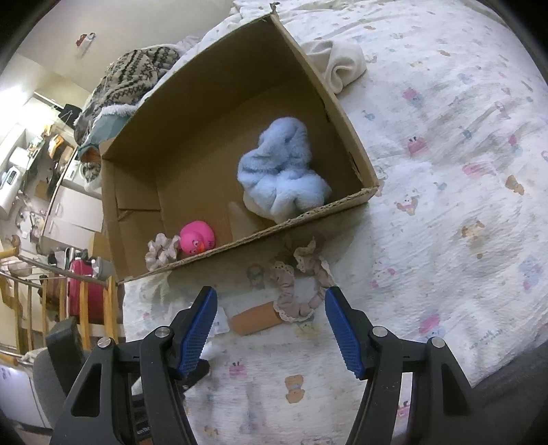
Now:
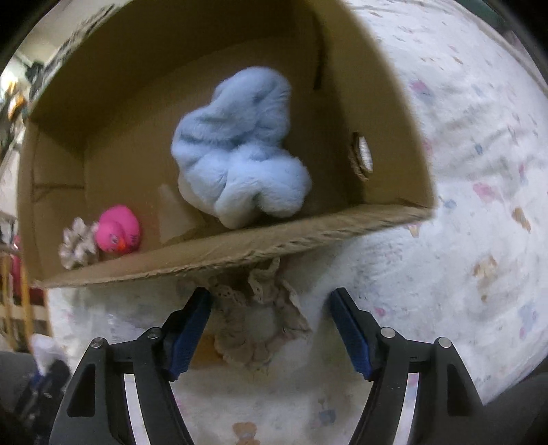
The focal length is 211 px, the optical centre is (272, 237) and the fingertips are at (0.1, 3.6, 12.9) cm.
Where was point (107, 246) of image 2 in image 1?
[190, 249]
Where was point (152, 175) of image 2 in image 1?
[221, 196]
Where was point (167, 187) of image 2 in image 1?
[234, 203]
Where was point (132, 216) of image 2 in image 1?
[208, 227]
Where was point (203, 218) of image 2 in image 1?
[262, 222]
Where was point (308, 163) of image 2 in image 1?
[330, 175]
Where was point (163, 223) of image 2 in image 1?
[235, 229]
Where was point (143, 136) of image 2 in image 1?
[209, 168]
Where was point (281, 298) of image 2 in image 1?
[317, 266]
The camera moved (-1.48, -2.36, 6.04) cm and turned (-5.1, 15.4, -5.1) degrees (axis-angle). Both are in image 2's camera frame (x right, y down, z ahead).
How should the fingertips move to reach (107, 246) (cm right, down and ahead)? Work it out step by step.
Same point in image 1: (190, 249)
Lens distortion: large, but it has little effect on this depth
Without the rotation = (190, 249) rotated by (5.1, -15.4, 5.1) degrees = (115, 219)
Shift in y = 219 − 246 = -27 px
Pixels from centre = 219 − 237 = -18 px
Depth = (focal length × move down − pixels from centre × move ahead) / shift = (211 × (-2.36) − (-18) × 6.04) / (-27) = (-497.96 − (-108.72)) / (-27) = -389.24 / (-27) = 14.4 cm
Right of the camera ≈ -14.6 cm
Down from the camera ≈ 0.9 cm
Offset = (right, down, depth) − fingertips = (-14.6, 0.9, 14.4) − (0.1, 3.6, 12.9) = (-14.7, -2.7, 1.5) cm
If I closed now, would that point be between the fingertips? no
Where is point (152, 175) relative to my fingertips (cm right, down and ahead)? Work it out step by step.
Same point in image 1: (221, 196)
Lens distortion: too large to triangulate
Estimated depth ≈ 15.7 cm
Right of the camera ≈ -10.4 cm
Down from the camera ≈ -5.4 cm
Offset = (right, down, depth) − fingertips = (-10.4, -5.4, 15.7) − (0.1, 3.6, 12.9) = (-10.5, -9.0, 2.8) cm
If I closed now, would that point be between the fingertips? no
